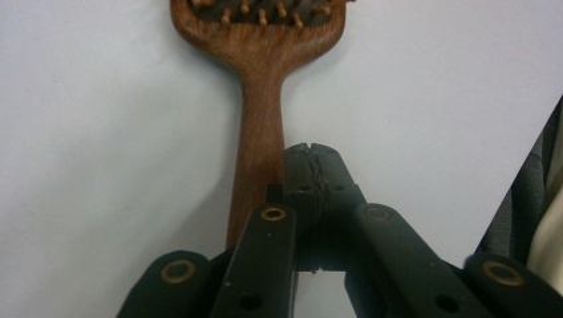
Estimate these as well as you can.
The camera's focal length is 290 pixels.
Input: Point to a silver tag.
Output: This image doesn't seem to have a silver tag in it.
Input: How far back from the lens is the surface at (364, 51)? Use a full sentence.
Output: In this image, the depth of the surface at (364, 51) is roughly 0.153 meters.
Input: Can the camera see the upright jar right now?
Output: no
Input: What distance is there between the surface at (444, 225) and the surface at (493, 13)? Use a full sentence.
Output: The surface at (444, 225) and the surface at (493, 13) sit about 0.128 meters from each other.
